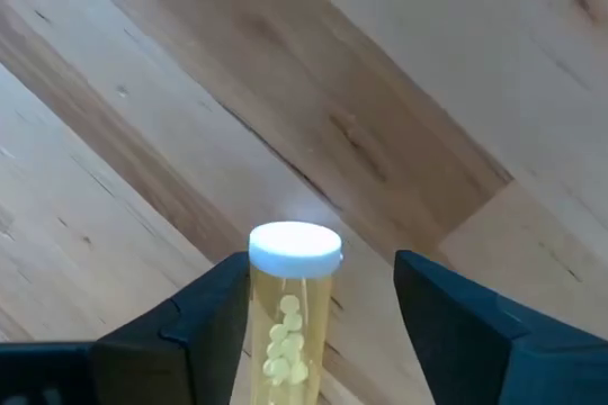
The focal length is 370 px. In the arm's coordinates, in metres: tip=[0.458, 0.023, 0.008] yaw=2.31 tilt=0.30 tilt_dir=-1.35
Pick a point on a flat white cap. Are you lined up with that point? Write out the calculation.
Flat white cap: at (295, 248)
Where the gripper would land: (328, 264)
Gap right in the picture ≈ -0.007 m
Gap up in the picture ≈ 0.007 m
Picture right, in the arm's axes = (cos(yaw), sin(yaw)) = (cos(2.31), sin(2.31)) = (-0.674, 0.739)
Picture up, in the arm's axes = (-sin(yaw), cos(yaw)) = (-0.739, -0.674)
Move = gap right * picture right + gap up * picture up = -0.007 * (-0.674, 0.739) + 0.007 * (-0.739, -0.674) = (0.000, -0.010) m
New position = tip + move = (0.458, 0.023) + (0.000, -0.010) = (0.458, 0.013) m
Distance to move = sqrt(0.000^2 + (-0.010)^2) = 0.010 m
Lined up (within 0.02 m)? 0.010 < 0.02, so yes
